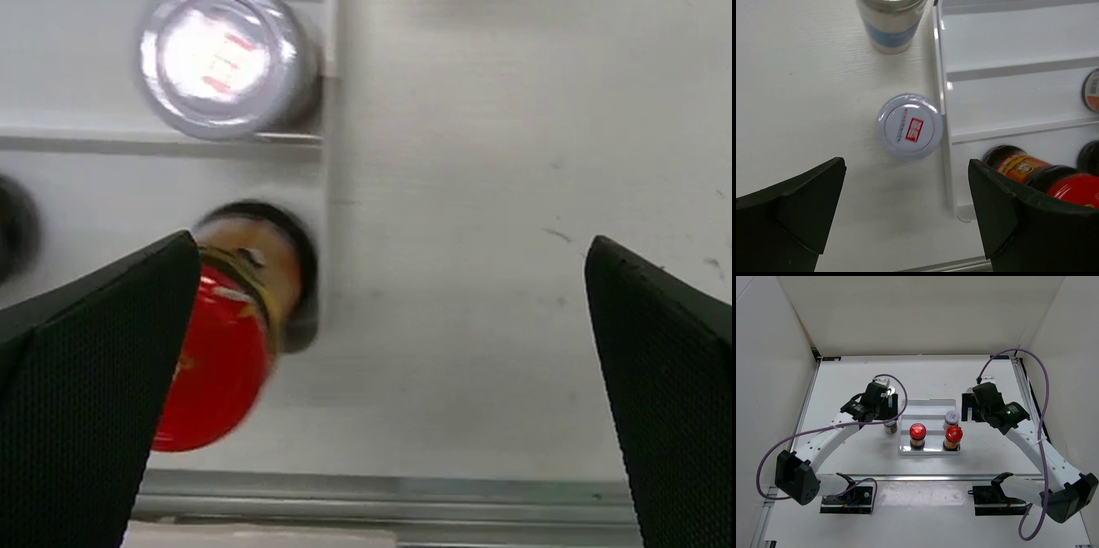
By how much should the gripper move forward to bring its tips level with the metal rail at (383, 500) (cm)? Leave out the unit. 0.8
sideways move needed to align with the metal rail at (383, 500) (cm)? left by 1.2
